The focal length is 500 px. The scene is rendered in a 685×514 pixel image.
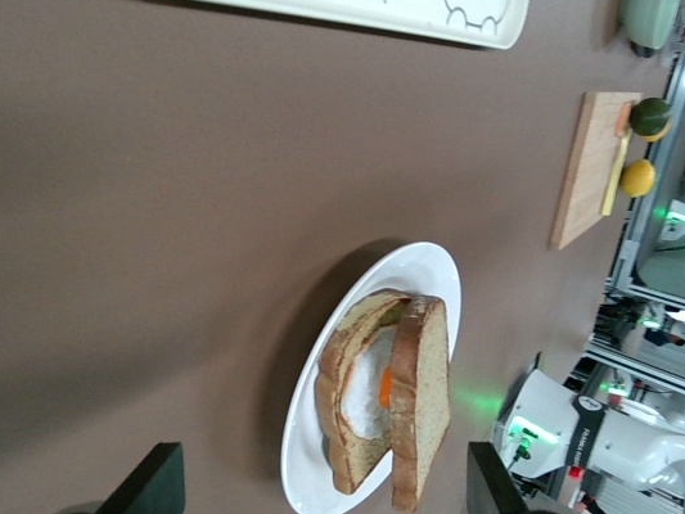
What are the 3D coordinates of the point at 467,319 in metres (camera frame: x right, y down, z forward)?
(0.145, 0.073, 0.573)

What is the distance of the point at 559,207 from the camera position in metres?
0.74

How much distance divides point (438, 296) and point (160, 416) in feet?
0.81

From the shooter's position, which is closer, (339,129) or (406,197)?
(339,129)

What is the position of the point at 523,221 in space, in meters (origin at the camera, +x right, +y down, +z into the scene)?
(0.232, -0.045, 0.630)

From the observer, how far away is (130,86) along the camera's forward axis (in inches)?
7.70

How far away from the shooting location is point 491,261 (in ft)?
1.90

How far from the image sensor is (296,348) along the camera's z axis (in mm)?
330

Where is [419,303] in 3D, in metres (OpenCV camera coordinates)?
(0.057, 0.034, 0.363)

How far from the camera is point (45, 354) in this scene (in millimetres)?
200

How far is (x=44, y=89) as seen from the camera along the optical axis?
173 millimetres

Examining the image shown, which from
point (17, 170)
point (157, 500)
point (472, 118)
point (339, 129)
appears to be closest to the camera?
point (157, 500)

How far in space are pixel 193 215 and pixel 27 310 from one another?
7.8 centimetres

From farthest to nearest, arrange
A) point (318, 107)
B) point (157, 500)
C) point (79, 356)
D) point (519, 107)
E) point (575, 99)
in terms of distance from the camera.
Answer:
point (575, 99) > point (519, 107) > point (318, 107) > point (79, 356) > point (157, 500)

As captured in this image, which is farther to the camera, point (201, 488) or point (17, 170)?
point (201, 488)

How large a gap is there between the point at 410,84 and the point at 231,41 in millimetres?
154

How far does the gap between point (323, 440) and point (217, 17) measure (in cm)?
29.8

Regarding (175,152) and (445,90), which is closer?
(175,152)

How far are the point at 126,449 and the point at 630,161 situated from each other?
3.738ft

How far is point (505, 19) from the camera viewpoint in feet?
1.37

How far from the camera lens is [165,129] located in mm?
212

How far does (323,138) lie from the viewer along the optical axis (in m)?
0.29

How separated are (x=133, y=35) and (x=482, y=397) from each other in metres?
0.67
